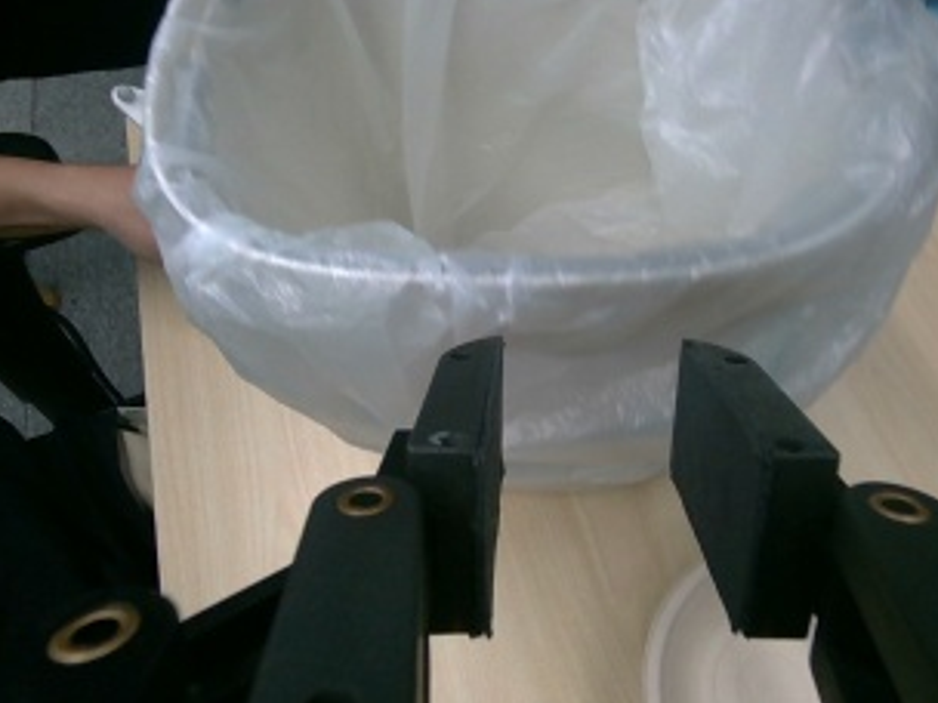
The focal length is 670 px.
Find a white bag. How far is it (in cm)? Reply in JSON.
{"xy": [600, 164], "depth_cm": 35.8}
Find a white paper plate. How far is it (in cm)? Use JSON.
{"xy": [714, 673], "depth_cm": 32.8}
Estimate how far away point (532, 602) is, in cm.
34.5
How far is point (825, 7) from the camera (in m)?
0.182
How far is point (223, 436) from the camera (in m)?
0.389
